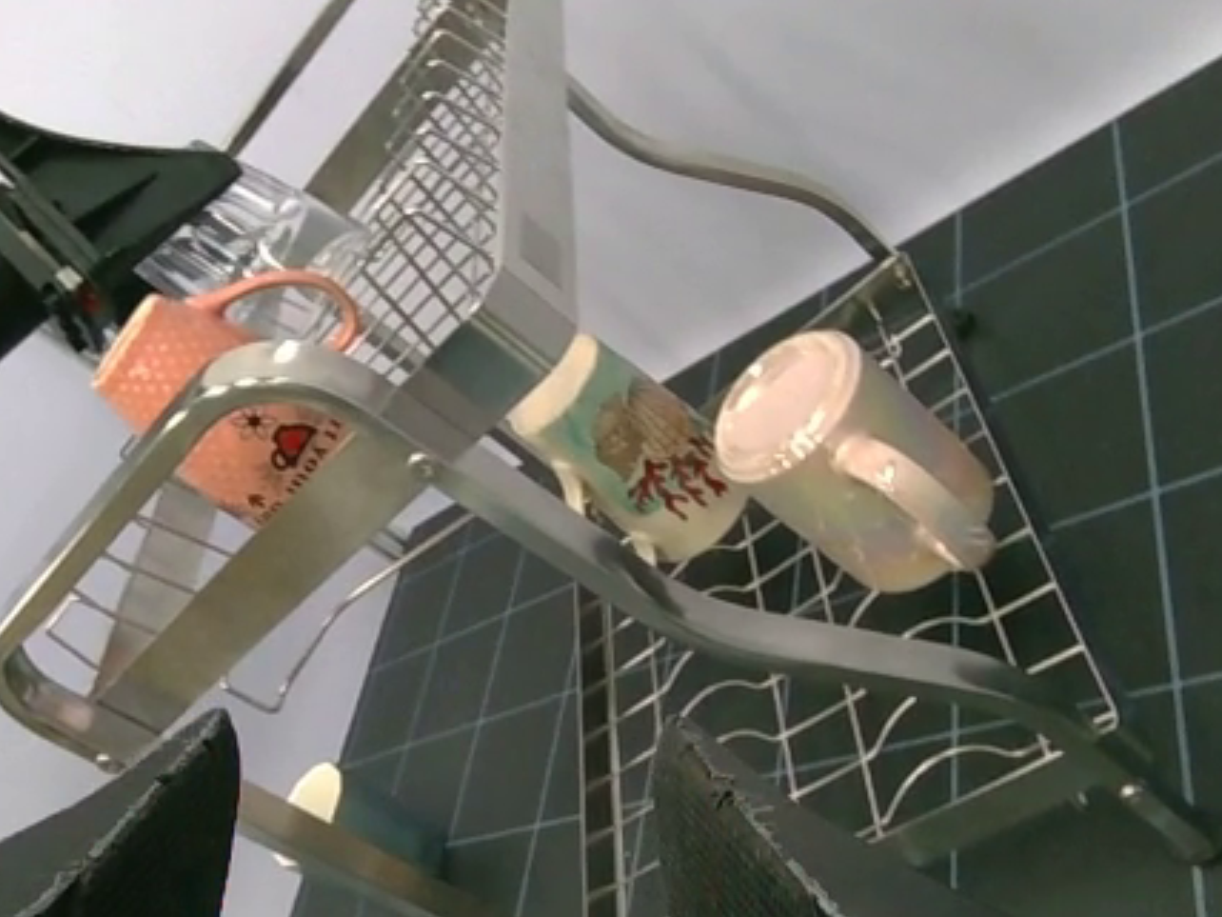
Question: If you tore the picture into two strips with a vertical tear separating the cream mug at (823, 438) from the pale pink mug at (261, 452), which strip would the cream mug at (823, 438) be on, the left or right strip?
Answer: Right

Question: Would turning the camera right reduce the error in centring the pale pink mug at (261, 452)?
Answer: No

